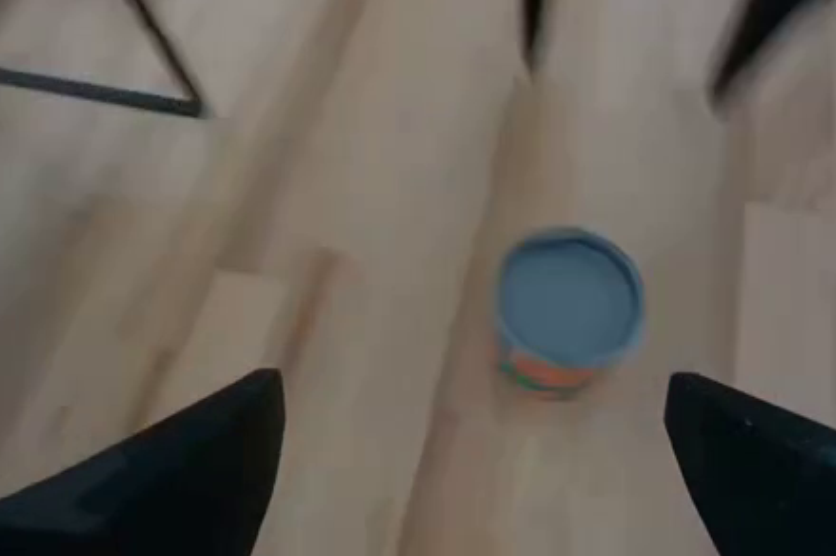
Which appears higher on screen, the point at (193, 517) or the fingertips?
The fingertips are higher in the photo.

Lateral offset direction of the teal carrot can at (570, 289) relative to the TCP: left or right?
Right, judging by the image.

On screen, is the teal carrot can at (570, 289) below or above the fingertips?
In the photo, the teal carrot can at (570, 289) is above the fingertips.

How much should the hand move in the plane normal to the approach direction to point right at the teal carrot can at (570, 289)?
Move 0.050 m right and 0.031 m down.

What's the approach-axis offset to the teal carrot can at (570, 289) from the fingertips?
Roughly 0.154 m.

